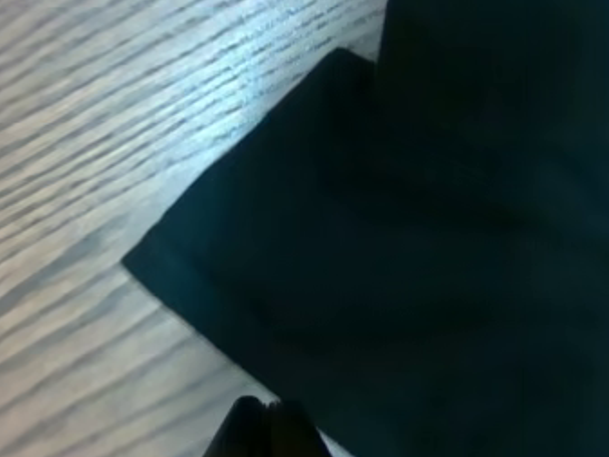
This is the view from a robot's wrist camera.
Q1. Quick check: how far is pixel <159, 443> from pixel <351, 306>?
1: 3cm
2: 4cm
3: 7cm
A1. 3

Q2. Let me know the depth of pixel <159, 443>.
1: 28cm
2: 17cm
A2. 2

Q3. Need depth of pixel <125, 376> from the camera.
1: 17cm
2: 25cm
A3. 1

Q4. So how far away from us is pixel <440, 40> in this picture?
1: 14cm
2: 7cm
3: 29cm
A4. 1

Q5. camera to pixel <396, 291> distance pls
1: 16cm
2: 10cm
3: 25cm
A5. 1

